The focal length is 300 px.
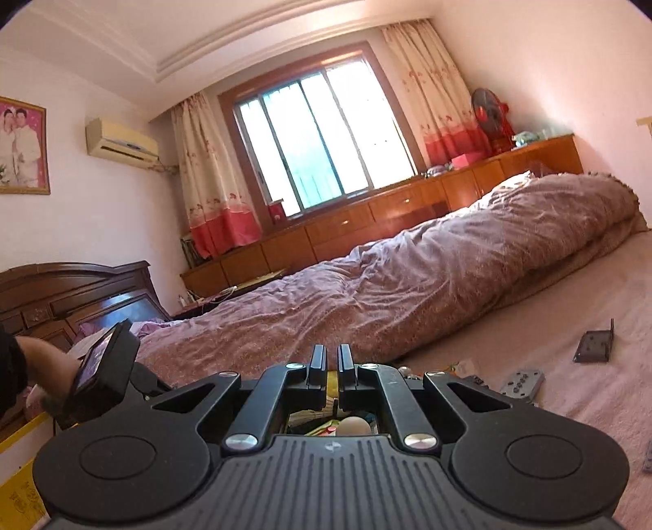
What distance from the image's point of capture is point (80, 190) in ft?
4.801

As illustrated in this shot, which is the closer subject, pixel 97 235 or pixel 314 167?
pixel 97 235

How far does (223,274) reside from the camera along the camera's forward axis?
8.134ft

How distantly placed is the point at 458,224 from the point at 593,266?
337 mm

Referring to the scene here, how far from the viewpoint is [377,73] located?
2.516 meters

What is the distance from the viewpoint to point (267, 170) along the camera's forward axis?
283.3cm

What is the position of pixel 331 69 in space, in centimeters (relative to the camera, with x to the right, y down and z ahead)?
(-1.3, -221.1, 260.4)

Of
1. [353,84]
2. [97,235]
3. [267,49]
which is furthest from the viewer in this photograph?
[353,84]

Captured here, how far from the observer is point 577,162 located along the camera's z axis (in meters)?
1.455

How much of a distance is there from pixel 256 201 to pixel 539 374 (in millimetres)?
2853

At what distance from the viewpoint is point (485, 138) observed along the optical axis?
2310mm

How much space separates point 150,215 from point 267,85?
69.40 inches

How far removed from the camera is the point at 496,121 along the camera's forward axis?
2.005 meters

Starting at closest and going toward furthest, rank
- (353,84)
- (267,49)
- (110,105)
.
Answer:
(110,105) → (267,49) → (353,84)

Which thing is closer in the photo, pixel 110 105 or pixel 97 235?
pixel 97 235

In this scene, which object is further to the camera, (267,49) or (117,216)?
(267,49)

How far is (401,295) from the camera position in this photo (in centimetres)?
54.3

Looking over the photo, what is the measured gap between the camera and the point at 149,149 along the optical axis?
7.148ft

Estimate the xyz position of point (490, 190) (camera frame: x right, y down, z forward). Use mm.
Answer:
(1222, -710, 2051)

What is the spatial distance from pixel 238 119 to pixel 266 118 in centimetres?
29.0

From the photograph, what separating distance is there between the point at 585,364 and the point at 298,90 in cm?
325.5

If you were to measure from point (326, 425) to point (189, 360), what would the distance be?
0.387m

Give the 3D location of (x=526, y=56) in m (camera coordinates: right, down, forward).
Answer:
(1.424, -1.657, 1.406)
